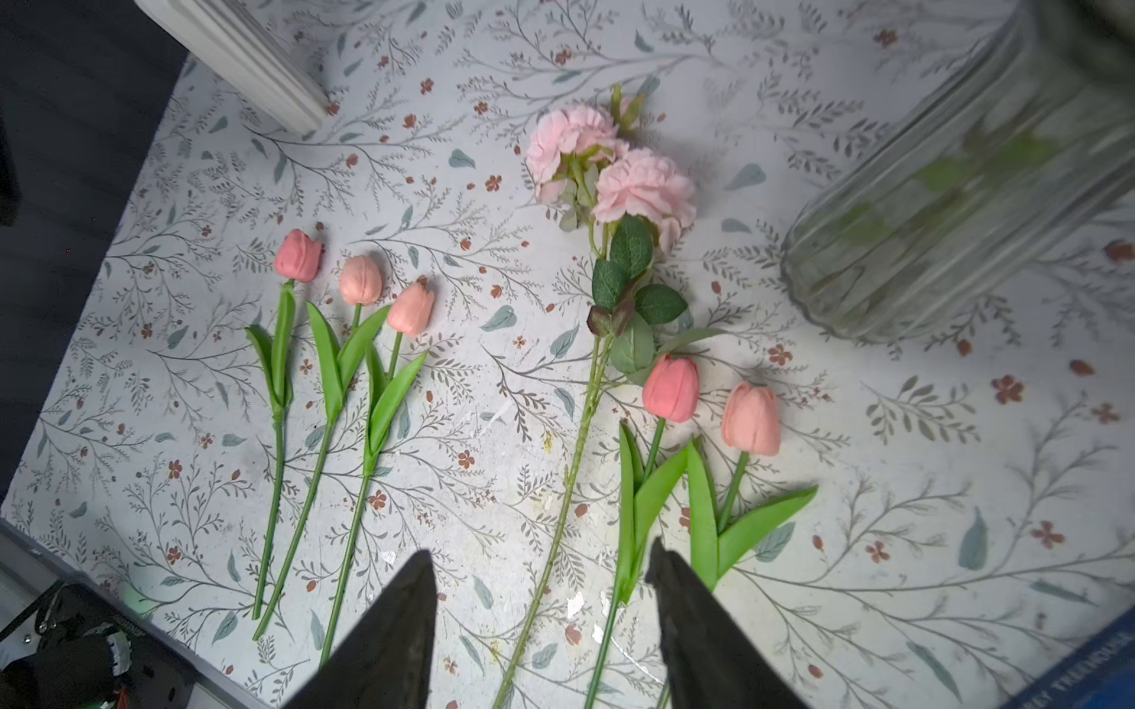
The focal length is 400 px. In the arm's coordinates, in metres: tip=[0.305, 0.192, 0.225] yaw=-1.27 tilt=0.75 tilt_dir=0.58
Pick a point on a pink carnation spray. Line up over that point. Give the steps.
Pink carnation spray: pixel (614, 171)
Spot straight below the gripper: (623, 497)
Gap right in the image ≈ 0.005 m (measured parallel to the ground, though from here the point appears left of the landing spot)
Gap up in the image ≈ 0.212 m
Image right, in the arm's axes = (cos(yaw), sin(yaw)) = (cos(-1.27), sin(-1.27)) = (0.296, -0.955)
Image up, in the arm's axes = (-sin(yaw), cos(yaw)) = (0.955, 0.296)
Move = gap right · image right + gap up · image up = 0.005 · (0.296, -0.955) + 0.212 · (0.955, 0.296) = (0.204, 0.058) m
New position = tip + move = (0.305, 0.192) + (0.204, 0.058) = (0.509, 0.250) m
Distance to move = √(0.204² + 0.058²) = 0.212 m
Lined up to begin with (within 0.02 m)? 0.212 ≥ 0.02, so no
